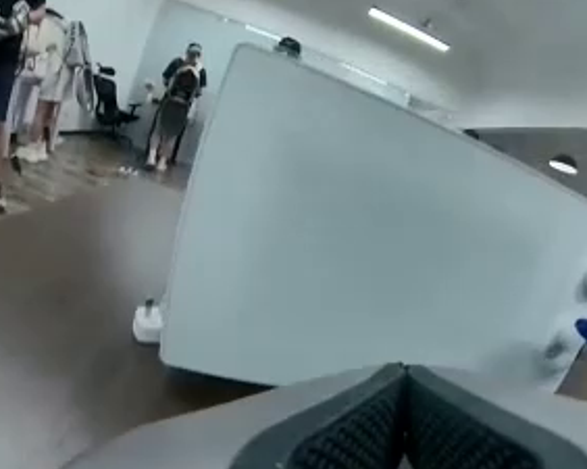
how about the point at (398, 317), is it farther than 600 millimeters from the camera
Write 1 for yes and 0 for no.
0

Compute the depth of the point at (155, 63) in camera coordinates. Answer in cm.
478.2 centimeters from the camera.

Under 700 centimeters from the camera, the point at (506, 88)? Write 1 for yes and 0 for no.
1

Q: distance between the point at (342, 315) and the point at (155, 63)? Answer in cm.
Roughly 579.4 centimeters in a straight line.

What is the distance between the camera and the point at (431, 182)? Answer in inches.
I'd say 8.3 inches.

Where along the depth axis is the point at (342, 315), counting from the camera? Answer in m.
Depth: 0.243 meters.

